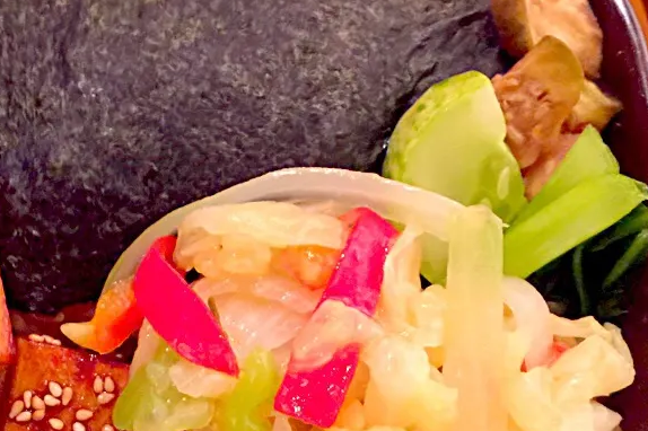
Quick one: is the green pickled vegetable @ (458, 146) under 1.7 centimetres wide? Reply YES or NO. NO
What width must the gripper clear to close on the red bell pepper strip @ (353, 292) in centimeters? 0.9 centimetres
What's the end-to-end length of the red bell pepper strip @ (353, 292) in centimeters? 3.6 centimetres
